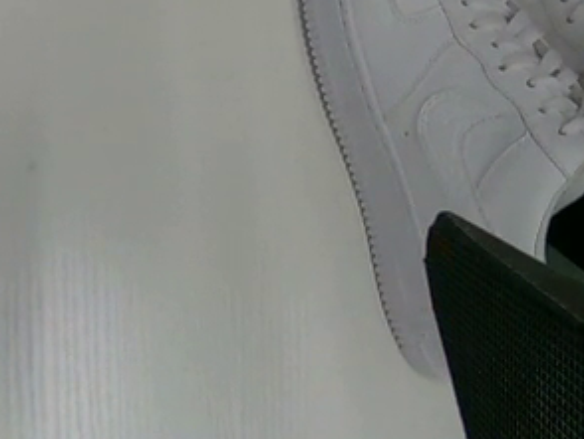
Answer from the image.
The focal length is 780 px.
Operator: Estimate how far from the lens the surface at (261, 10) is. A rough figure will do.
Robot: 38 cm.
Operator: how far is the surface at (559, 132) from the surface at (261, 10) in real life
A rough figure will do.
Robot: 15 cm.
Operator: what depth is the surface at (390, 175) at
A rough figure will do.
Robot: 38 cm.
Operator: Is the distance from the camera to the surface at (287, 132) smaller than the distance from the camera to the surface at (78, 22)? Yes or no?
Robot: No.
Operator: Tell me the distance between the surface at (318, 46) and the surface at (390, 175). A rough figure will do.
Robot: 7 cm.
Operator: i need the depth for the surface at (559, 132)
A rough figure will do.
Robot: 35 cm.
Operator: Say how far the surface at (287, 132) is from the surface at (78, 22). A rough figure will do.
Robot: 11 cm.
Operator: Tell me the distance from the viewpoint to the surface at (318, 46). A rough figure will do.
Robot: 39 cm.
